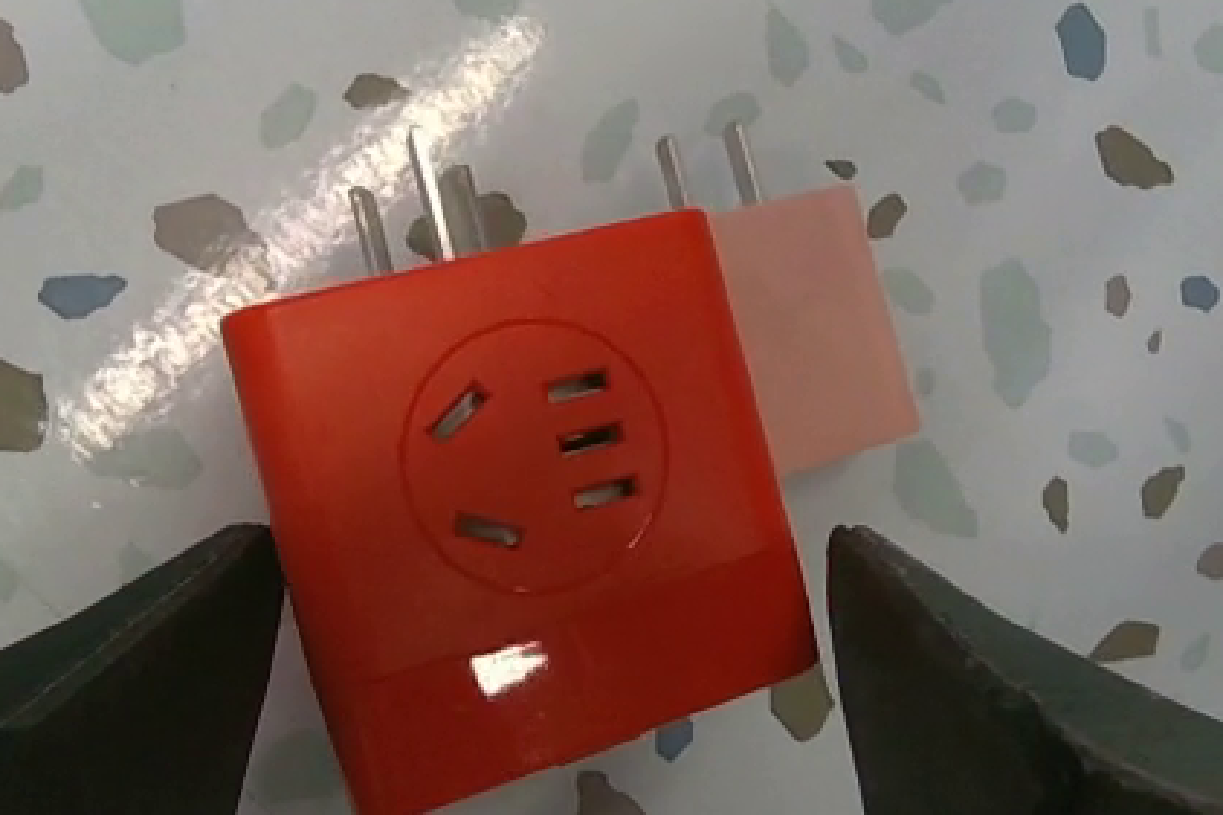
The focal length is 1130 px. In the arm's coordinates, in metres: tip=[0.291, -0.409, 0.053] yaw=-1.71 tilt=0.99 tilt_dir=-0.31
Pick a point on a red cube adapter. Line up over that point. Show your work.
Red cube adapter: at (514, 451)
Spot straight below the gripper: (550, 546)
Offset right in the picture ~ -0.009 m
Offset up in the picture ~ 0.011 m
Picture right, in the arm's axes = (cos(yaw), sin(yaw)) = (cos(-1.71), sin(-1.71)) = (-0.139, -0.990)
Picture up, in the arm's axes = (-sin(yaw), cos(yaw)) = (0.990, -0.139)
Move = offset right * picture right + offset up * picture up = -0.009 * (-0.139, -0.990) + 0.011 * (0.990, -0.139) = (0.012, 0.007) m
Target = tip + move = (0.291, -0.409) + (0.012, 0.007) = (0.303, -0.402) m
Length of the move = sqrt(0.012**2 + 0.007**2) = 0.014 m
Lined up before moving (within 0.02 m)? 0.014 < 0.02, so yes
